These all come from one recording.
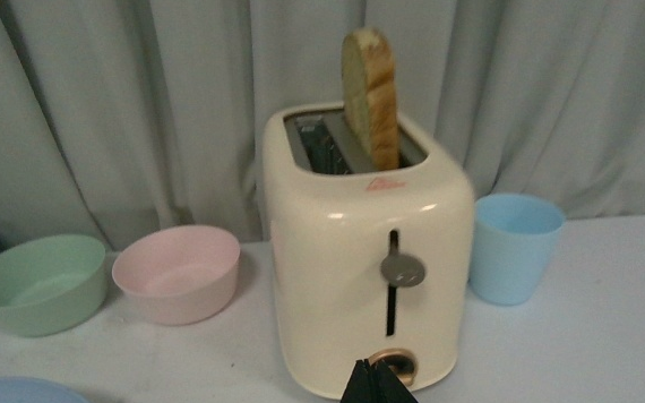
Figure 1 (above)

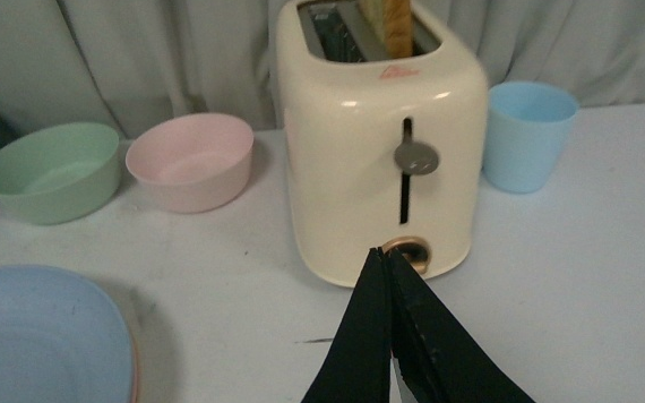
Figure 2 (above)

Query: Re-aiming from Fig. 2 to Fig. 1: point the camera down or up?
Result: up
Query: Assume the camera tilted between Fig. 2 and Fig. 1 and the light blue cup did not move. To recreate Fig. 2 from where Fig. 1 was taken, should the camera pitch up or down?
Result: down
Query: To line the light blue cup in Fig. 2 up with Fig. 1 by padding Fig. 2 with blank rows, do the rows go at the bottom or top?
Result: top
